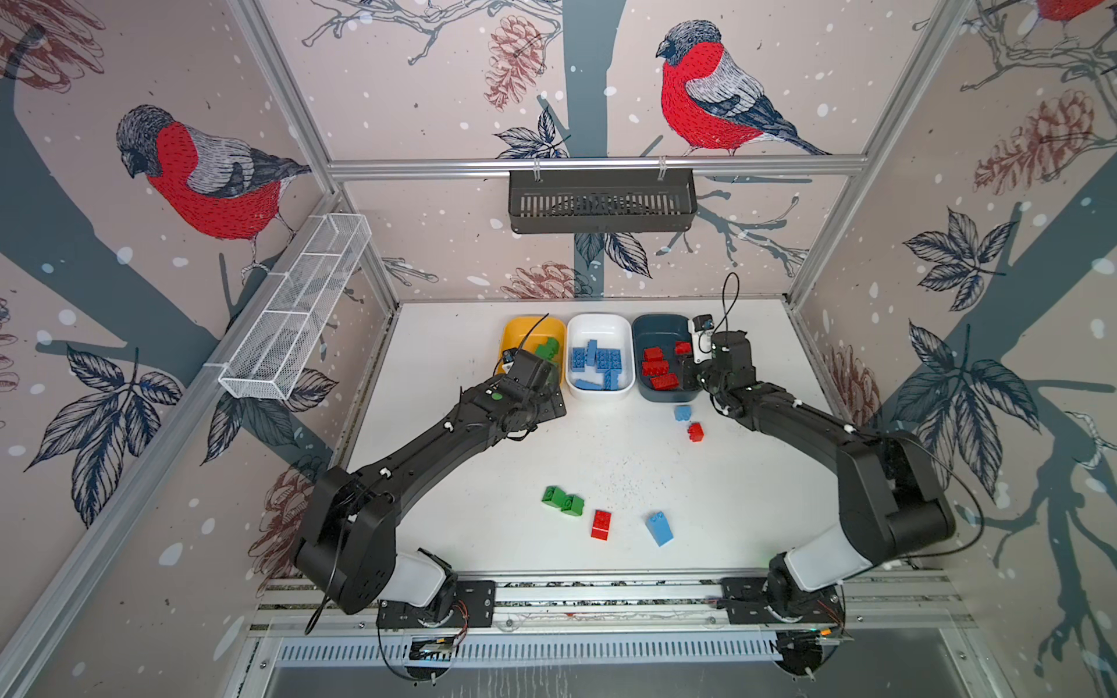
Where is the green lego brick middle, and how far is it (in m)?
(553, 496), 0.850 m
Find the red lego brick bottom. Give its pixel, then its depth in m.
(600, 529), 0.823 m
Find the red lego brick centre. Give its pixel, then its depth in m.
(665, 382), 1.028 m
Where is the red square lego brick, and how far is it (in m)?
(651, 354), 1.076 m
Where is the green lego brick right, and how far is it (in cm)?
(573, 504), 83.7 cm
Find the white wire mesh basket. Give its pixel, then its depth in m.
(262, 366), 0.708 m
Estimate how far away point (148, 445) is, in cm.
55.9
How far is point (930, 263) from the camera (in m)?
0.778
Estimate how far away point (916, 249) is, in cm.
81.1
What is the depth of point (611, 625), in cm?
73.2
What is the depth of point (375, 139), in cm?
91.7
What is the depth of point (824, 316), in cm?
113.3
